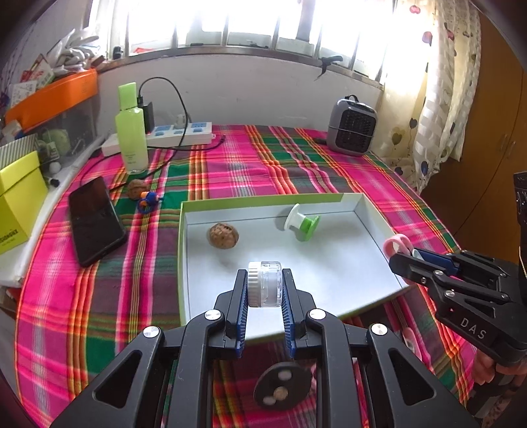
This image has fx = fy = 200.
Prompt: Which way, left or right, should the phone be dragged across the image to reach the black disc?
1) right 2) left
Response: 1)

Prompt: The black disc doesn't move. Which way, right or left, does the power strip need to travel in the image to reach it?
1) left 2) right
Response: 2)

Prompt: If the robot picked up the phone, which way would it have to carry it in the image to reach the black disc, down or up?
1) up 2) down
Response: 2)

